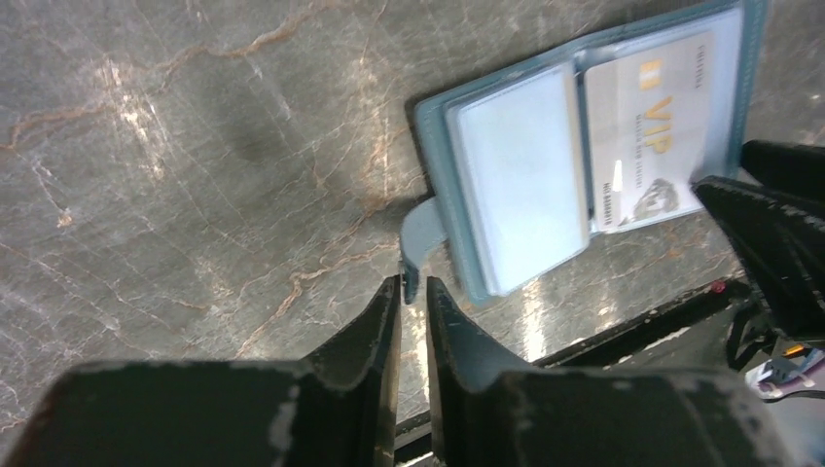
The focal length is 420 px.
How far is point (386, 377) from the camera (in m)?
0.086
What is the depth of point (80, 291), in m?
0.148
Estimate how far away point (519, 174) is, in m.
0.186
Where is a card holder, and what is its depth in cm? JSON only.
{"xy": [511, 167], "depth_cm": 18.3}
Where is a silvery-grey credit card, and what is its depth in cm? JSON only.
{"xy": [645, 88], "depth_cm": 18.2}
